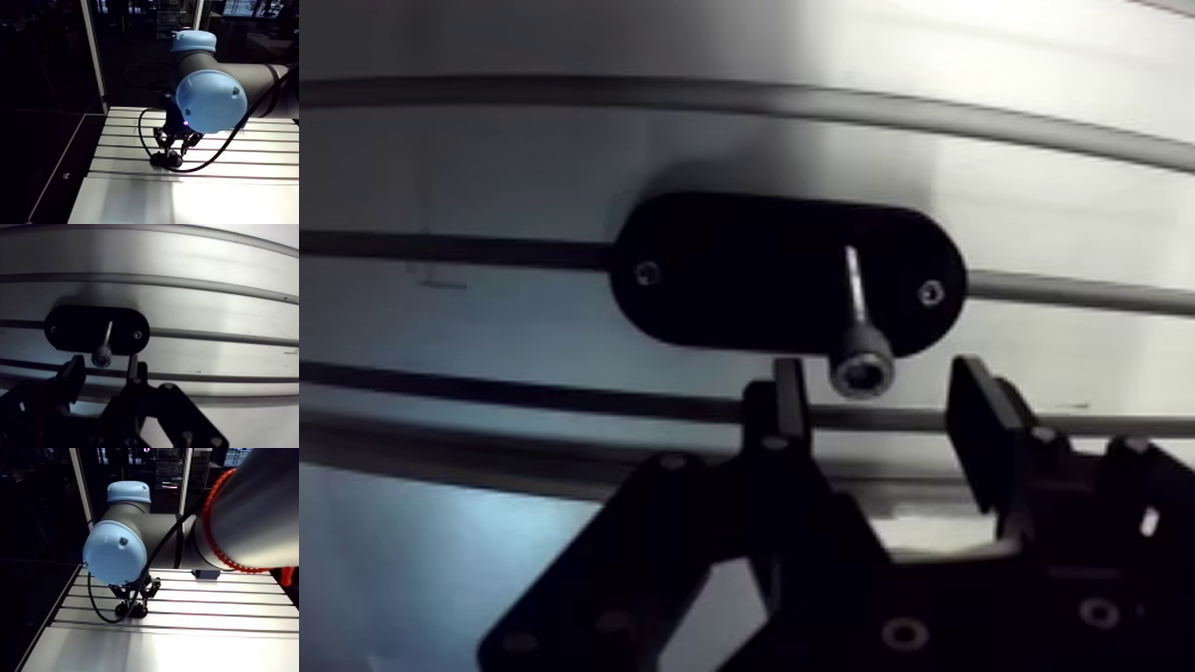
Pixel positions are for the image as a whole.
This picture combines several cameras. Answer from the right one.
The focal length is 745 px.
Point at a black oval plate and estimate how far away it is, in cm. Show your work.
Position in the image: (725, 274)
Edge pixels: (610, 262), (966, 289)
Size in the image = sqrt((966 - 610)**2 + (289 - 262)**2) = 357 px
Actual size ~ 10.4 cm
Distance from the camera = focal length * actual size / size in the image = 745 * 10.4 / 357 = 21.7 cm
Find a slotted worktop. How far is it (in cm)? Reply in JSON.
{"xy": [418, 166], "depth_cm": 20.7}
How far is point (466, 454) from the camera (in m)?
0.24
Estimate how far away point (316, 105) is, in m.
0.20
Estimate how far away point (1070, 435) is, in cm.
24.6
